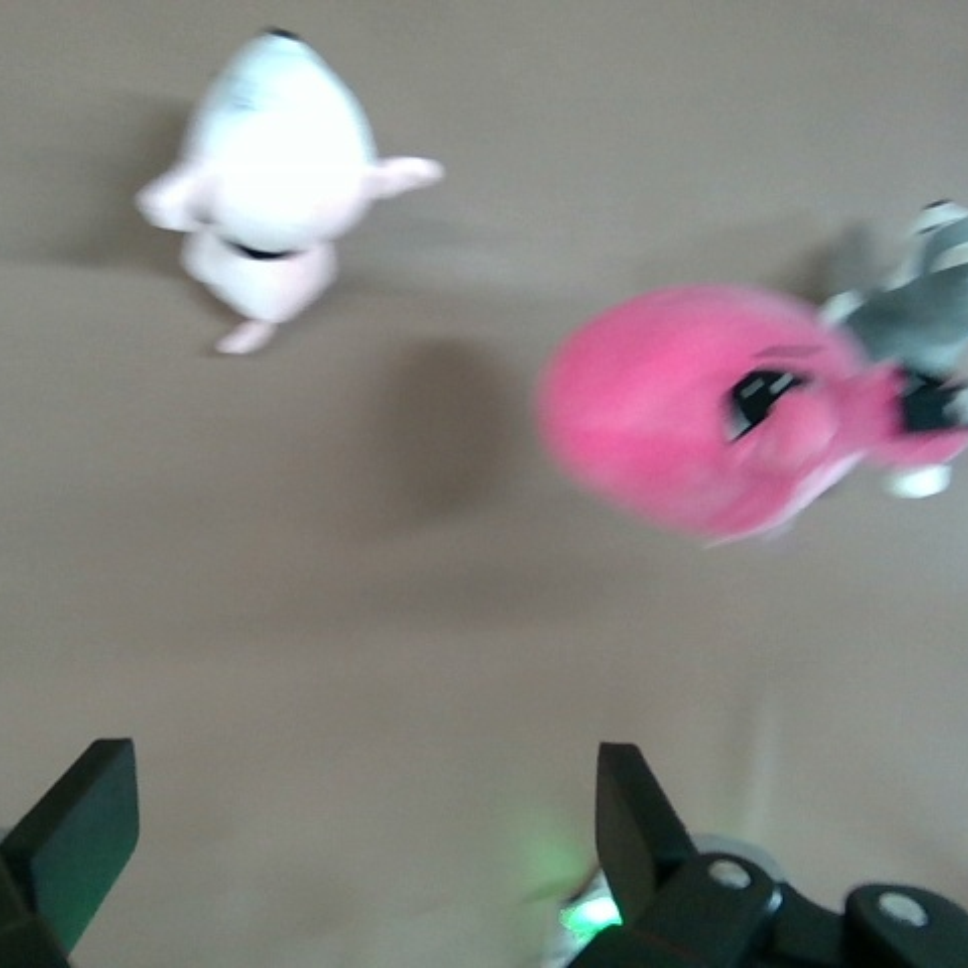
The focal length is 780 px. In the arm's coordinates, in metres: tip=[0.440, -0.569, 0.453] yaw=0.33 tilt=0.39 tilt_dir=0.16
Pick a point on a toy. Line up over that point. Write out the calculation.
Toy: pixel (277, 172)
Going straight down, the gripper lands at: (170, 494)
Offset right in the image ≈ 0.052 m
Offset up in the image ≈ 0.192 m
Image right, in the arm's axes = (cos(yaw), sin(yaw)) = (cos(0.33), sin(0.33)) = (0.946, 0.324)
Image up, in the arm's axes = (-sin(yaw), cos(yaw)) = (-0.324, 0.946)
Move = offset right × image right + offset up × image up = 0.052 × (0.946, 0.324) + 0.192 × (-0.324, 0.946) = (-0.013, 0.198) m
Goal = tip + move = (0.440, -0.569) + (-0.013, 0.198) = (0.427, -0.371) m
Distance to move = √((-0.013)² + 0.198²) = 0.198 m
Lined up before moving (within 0.02 m)? 0.198 ≥ 0.02, so no
